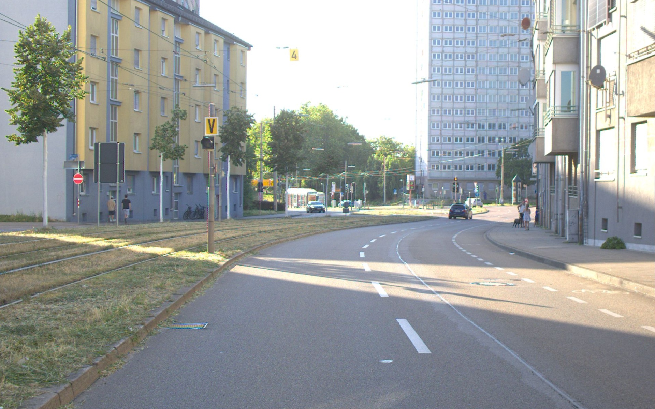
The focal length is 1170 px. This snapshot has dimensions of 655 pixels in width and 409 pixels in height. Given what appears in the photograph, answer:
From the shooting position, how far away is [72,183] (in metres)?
68.8

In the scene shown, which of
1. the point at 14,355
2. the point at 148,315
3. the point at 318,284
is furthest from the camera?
the point at 318,284

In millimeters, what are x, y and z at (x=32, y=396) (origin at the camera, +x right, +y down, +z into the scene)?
(-1968, 1310, 7861)

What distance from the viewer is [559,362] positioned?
10351 millimetres

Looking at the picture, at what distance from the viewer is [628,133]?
3217 cm

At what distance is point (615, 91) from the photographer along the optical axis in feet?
109

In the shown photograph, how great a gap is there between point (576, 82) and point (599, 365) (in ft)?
108

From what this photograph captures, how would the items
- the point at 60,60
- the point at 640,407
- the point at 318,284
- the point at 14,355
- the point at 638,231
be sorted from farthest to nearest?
1. the point at 60,60
2. the point at 638,231
3. the point at 318,284
4. the point at 14,355
5. the point at 640,407

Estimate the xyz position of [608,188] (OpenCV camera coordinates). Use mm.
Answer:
(8354, -343, 34523)

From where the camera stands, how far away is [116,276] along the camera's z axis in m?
18.5

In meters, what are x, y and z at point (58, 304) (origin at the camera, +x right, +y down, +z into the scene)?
(-3.30, 1.27, 14.44)

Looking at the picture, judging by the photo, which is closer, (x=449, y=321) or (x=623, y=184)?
(x=449, y=321)

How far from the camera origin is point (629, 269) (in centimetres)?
2186

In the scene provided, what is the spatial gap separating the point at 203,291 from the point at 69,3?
5509 centimetres

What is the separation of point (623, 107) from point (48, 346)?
82.9ft

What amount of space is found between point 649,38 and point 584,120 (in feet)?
40.6

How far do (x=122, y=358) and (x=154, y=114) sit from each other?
70.3 meters

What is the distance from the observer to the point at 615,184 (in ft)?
110

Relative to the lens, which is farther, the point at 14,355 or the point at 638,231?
the point at 638,231

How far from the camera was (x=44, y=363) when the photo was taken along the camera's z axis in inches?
356

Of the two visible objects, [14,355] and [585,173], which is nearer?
[14,355]

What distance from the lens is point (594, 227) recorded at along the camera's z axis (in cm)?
3619

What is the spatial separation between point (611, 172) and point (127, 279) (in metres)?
20.3
